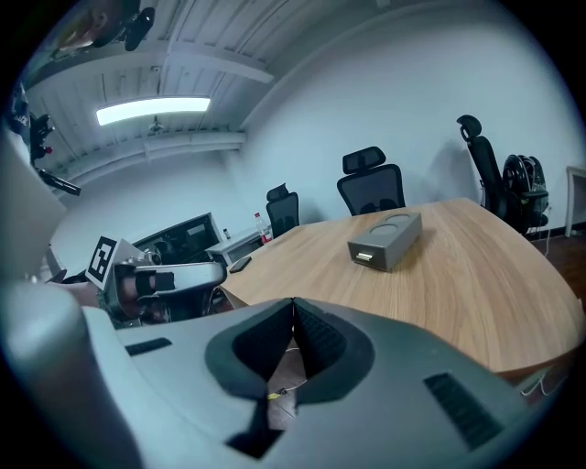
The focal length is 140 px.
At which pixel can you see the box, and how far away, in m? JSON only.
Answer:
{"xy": [385, 240], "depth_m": 0.293}

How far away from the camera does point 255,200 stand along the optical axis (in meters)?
2.727

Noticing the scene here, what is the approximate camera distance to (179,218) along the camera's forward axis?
2.084 metres

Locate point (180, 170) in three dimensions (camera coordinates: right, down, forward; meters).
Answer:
(-2.091, -1.150, 2.048)

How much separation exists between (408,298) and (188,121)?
3.276 metres

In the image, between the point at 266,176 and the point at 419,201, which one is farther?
the point at 266,176

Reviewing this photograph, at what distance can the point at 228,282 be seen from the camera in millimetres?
559

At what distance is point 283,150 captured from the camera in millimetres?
1895

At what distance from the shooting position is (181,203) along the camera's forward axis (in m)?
2.097

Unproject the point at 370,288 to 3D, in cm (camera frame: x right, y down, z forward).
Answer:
(16.7, 12.0, 26.4)

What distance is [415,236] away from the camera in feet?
1.085

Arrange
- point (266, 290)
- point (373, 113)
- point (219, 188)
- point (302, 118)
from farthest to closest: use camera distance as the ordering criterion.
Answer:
point (219, 188) → point (302, 118) → point (373, 113) → point (266, 290)

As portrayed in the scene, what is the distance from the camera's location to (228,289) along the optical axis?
495 mm

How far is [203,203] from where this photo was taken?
2350mm

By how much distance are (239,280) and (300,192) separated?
169.9 cm

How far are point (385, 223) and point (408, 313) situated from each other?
28.9cm

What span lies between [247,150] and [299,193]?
1399mm

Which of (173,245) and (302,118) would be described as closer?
(302,118)
